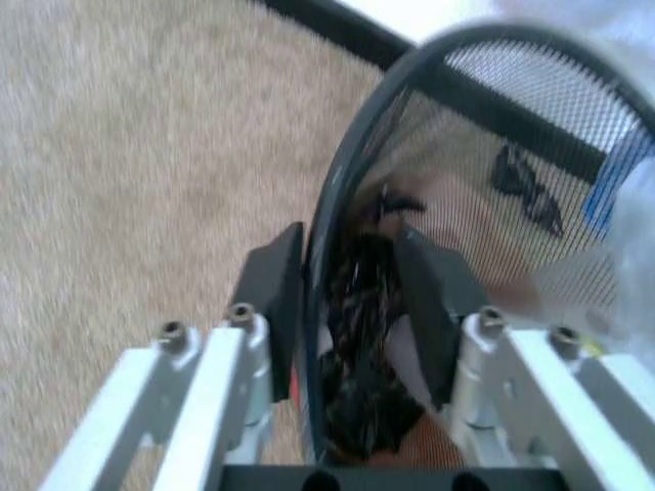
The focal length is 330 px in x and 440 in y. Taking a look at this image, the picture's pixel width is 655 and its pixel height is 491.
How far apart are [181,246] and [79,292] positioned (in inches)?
4.05

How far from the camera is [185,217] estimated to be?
0.371 metres

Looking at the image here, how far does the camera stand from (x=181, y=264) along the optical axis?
0.363 meters

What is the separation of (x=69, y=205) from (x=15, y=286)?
0.075 m

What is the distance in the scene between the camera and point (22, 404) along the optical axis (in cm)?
31.6

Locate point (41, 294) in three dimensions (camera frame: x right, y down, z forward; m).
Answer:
(-0.283, 0.034, 0.329)

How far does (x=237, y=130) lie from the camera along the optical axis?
0.396m

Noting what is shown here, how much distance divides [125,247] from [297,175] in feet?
0.648

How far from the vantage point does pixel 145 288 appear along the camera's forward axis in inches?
13.73

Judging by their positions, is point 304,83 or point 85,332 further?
point 304,83

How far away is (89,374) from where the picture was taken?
32.8cm

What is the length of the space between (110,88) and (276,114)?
0.187 m

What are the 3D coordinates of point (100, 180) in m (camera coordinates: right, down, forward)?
(-0.242, -0.055, 0.356)

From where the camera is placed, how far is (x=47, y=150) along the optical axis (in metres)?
0.348

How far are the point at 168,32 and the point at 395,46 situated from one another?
275 mm

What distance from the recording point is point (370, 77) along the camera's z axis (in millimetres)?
446

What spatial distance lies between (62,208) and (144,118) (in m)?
0.110

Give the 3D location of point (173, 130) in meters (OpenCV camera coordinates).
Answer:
(-0.174, -0.102, 0.380)

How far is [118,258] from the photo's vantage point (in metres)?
0.347
